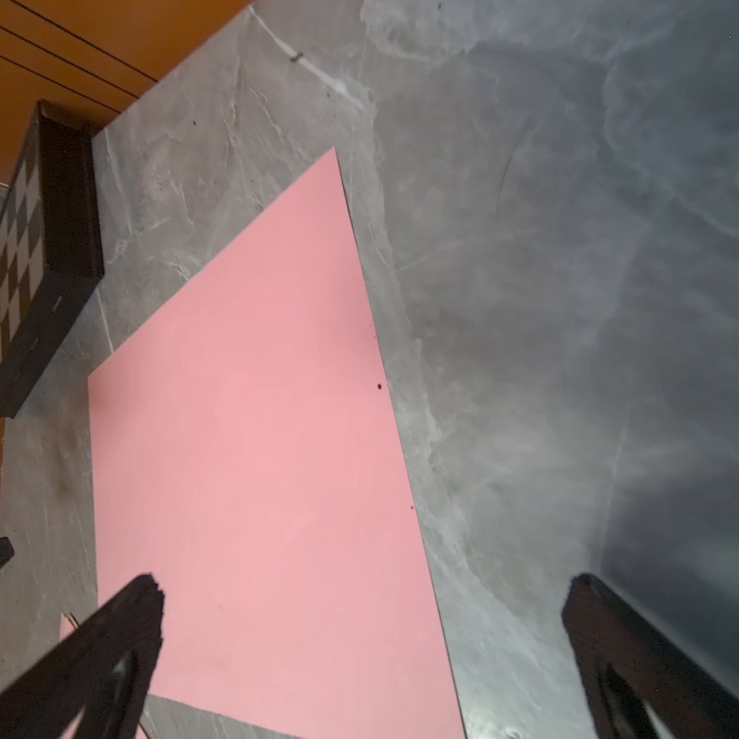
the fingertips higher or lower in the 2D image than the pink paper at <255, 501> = lower
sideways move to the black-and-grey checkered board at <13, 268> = left by 325 millimetres
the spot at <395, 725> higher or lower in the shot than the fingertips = lower
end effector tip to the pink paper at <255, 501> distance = 113 millimetres
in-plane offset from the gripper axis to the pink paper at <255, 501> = left by 52 millimetres / down by 55 millimetres
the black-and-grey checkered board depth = 380 millimetres
